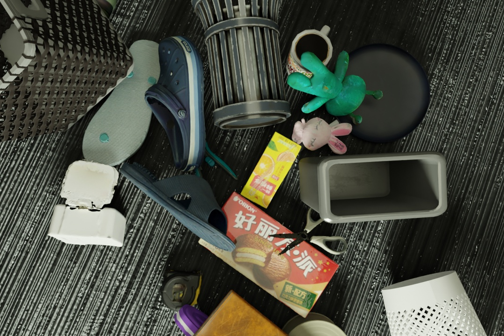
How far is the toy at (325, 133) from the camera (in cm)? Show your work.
Edges: (294, 123), (349, 133)
Actual size ≈ 10.5 cm
Size in the image = sqrt((349 - 294)^2 + (133 - 123)^2) = 56 px
Focal length ≈ 430 px
Distance from the camera = focal length * actual size / size in the image = 430 * 10.5 / 56 = 80.6 cm
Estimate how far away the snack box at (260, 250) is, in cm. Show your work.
Edges: (221, 208), (328, 283)
Actual size ≈ 23.8 cm
Size in the image = sqrt((328 - 221)^2 + (283 - 208)^2) = 131 px
Distance from the camera = focal length * actual size / size in the image = 430 * 23.8 / 131 = 78.1 cm
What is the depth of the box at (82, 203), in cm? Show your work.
Edges: (84, 160), (84, 245)
Actual size ≈ 14.7 cm
Size in the image = 245 - 160 = 85 px
Distance from the camera = focal length * actual size / size in the image = 430 * 14.7 / 85 = 74.4 cm
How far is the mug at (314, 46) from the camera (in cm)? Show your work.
Edges: (309, 29), (309, 77)
Actual size ≈ 9.2 cm
Size in the image = 77 - 29 = 48 px
Distance from the camera = focal length * actual size / size in the image = 430 * 9.2 / 48 = 82.4 cm
